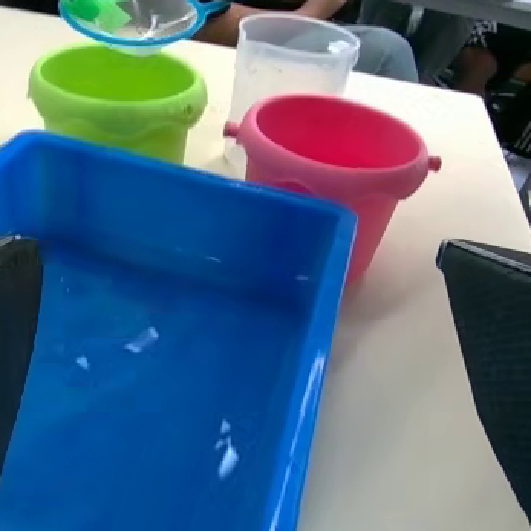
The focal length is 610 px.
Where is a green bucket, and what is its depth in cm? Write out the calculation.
Pixel: (78, 78)
Edge pixels: (30, 74), (200, 114)
Size in pixels = √((200 − 30)² + (114 − 74)²) = 175 px
Physical size ≈ 10.1 cm
Distance = focal length × physical size ÷ size in pixels = 610 × 10.1 ÷ 175 = 35.2 cm
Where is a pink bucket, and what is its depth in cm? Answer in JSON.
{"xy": [326, 147], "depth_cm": 39.1}
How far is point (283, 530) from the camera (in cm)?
15.5
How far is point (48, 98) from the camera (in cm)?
33.9
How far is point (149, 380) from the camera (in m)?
0.280
